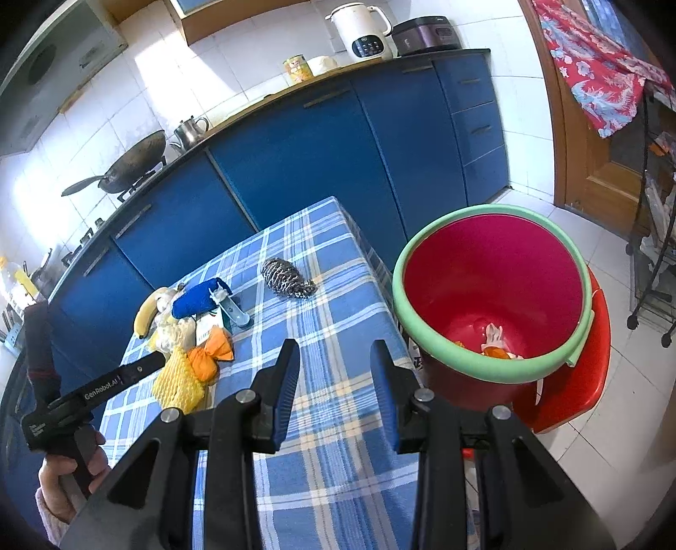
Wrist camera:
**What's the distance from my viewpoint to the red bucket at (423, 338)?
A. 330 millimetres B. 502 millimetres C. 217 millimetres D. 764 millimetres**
C.

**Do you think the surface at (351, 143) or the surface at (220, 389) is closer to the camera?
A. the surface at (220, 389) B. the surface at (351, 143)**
A.

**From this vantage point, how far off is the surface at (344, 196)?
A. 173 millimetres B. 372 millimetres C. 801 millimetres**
C.

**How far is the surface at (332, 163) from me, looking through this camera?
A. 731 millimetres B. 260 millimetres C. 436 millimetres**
A.

